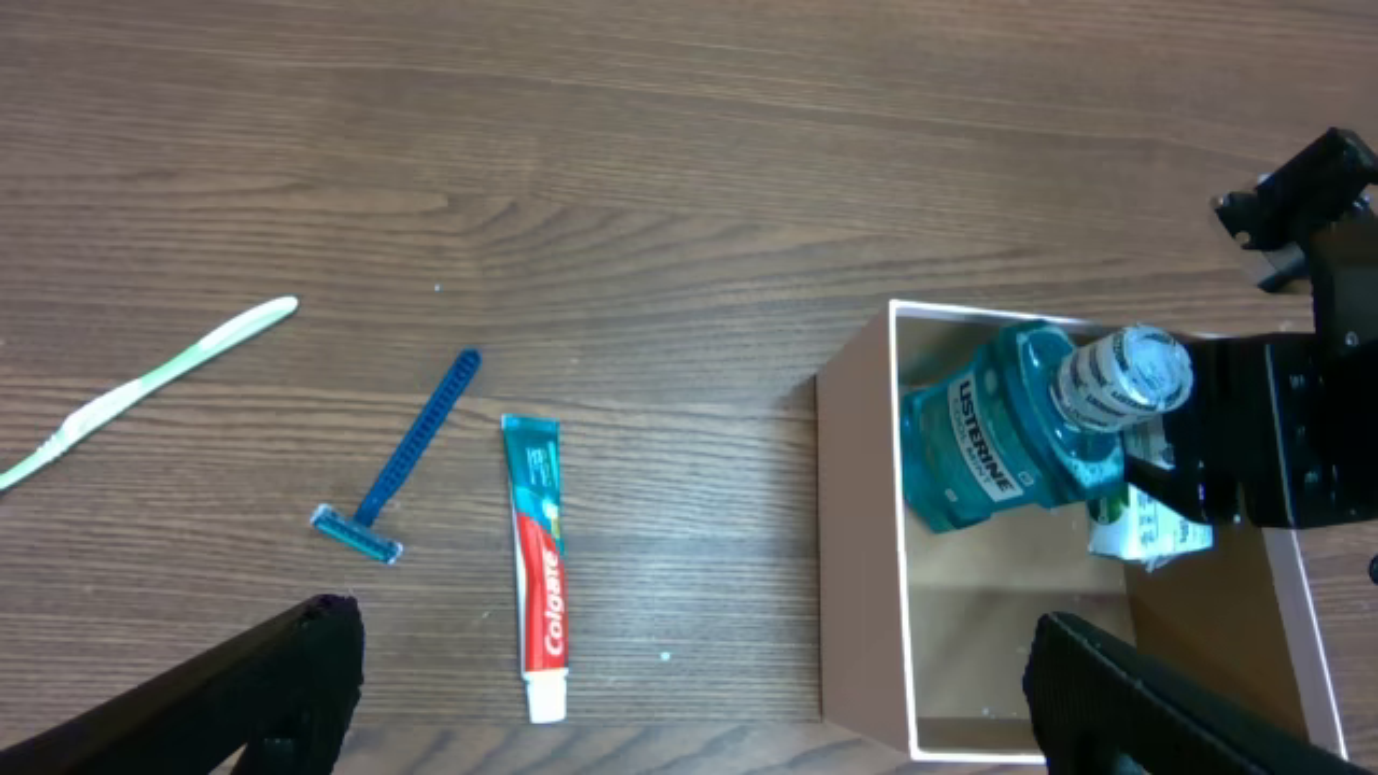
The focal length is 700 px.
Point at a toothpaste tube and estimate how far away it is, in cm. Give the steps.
Position in the image: (528, 431)
Edge pixels: (530, 419), (544, 722)
Apparent size = √((544 - 530)² + (722 - 419)²) = 303 px
Physical size ≈ 14.3 cm
Distance = focal length · physical size / apparent size = 700 · 14.3 / 303 = 33.0 cm
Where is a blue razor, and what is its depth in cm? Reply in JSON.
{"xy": [352, 530], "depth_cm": 33.5}
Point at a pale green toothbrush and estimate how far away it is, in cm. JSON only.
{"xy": [261, 319], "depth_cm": 36.2}
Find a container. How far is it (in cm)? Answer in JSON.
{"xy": [935, 603], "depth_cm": 37.4}
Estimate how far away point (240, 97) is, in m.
0.40
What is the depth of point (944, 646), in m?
0.37
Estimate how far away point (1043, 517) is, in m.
0.40
